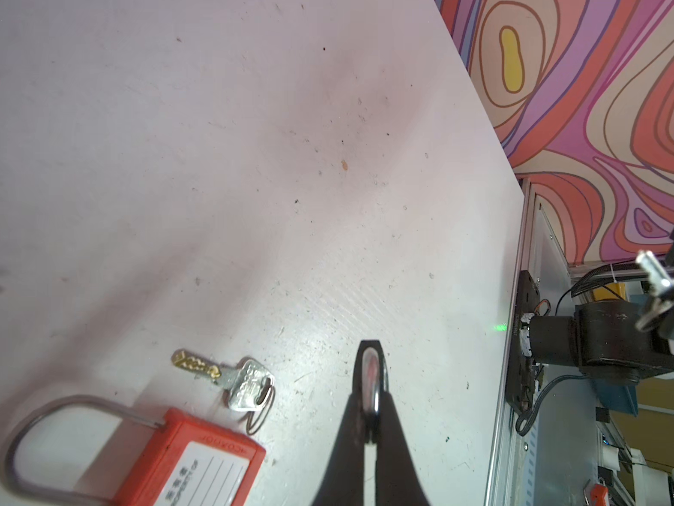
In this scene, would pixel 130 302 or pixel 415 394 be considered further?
pixel 415 394

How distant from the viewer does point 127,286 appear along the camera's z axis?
138 millimetres

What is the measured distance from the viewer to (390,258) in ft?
0.81

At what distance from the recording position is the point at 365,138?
247 millimetres

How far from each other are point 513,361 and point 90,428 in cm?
42.0

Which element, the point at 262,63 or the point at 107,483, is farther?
the point at 262,63

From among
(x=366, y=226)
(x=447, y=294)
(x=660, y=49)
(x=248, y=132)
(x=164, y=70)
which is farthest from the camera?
(x=660, y=49)

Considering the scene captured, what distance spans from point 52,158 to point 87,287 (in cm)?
5.1

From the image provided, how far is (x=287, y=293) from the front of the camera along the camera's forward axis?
18.4 cm

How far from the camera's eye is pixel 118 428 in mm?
130

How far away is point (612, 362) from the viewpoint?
0.29 meters

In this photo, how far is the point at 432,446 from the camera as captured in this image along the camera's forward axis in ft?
0.83

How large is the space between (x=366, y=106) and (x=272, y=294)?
17.6cm

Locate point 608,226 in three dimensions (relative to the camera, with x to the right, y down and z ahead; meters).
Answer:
(0.559, -0.051, 0.534)

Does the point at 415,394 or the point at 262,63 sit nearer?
the point at 262,63

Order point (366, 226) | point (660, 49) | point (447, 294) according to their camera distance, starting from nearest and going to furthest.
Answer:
1. point (366, 226)
2. point (447, 294)
3. point (660, 49)

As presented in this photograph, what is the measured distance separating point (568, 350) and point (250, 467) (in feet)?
1.26

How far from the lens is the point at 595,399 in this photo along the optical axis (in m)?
0.64

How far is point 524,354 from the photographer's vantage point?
1.251 feet

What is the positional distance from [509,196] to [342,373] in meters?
0.42

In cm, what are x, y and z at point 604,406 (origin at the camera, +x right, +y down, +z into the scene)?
(65.4, 35.1, 64.1)

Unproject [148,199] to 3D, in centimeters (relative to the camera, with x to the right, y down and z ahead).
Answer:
(-8.9, -2.4, 14.7)

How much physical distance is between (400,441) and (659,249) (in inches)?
30.80
